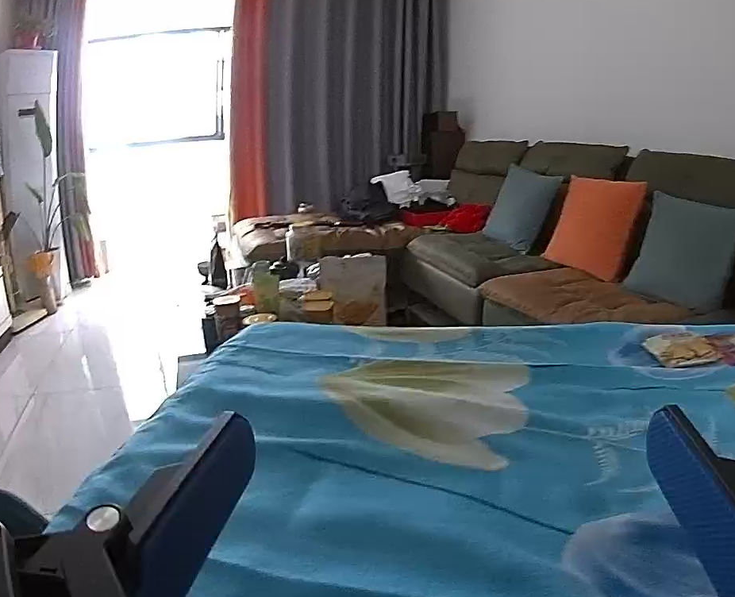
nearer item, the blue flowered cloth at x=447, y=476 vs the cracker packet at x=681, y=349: The blue flowered cloth.
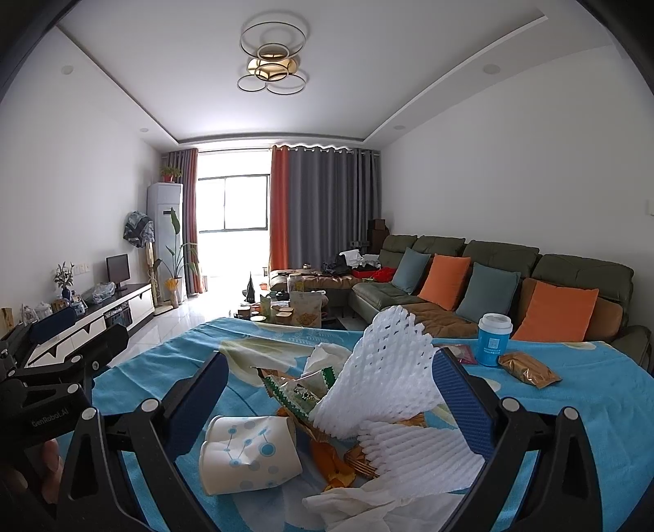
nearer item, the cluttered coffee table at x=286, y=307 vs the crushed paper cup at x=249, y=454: The crushed paper cup.
